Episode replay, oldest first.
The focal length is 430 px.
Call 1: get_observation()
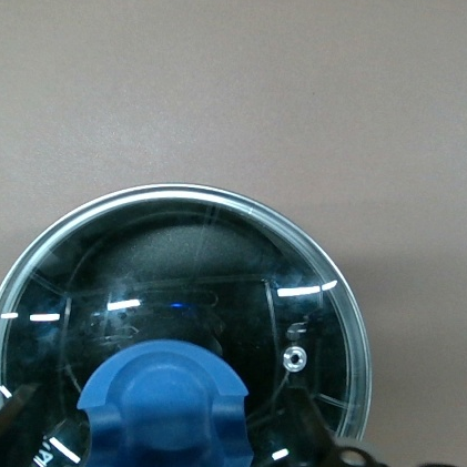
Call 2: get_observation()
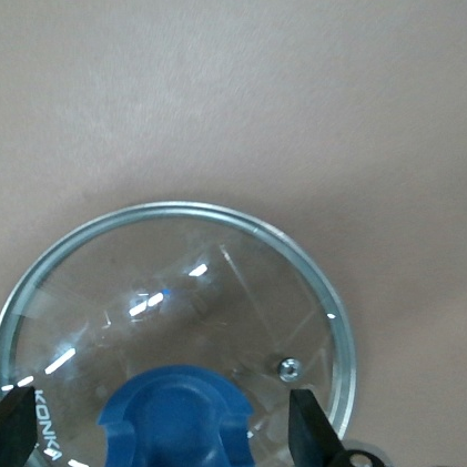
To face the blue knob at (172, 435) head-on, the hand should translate 0.00 m right and 0.01 m down.
